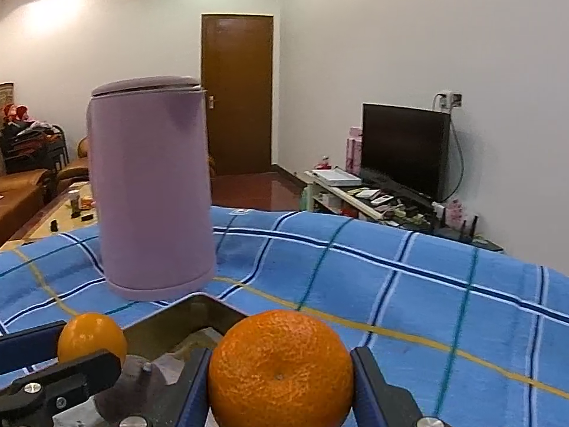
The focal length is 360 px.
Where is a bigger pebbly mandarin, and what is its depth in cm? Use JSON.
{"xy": [280, 391], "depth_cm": 9.5}
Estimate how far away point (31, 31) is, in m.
2.892
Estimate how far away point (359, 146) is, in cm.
231.0
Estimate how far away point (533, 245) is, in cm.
122.8
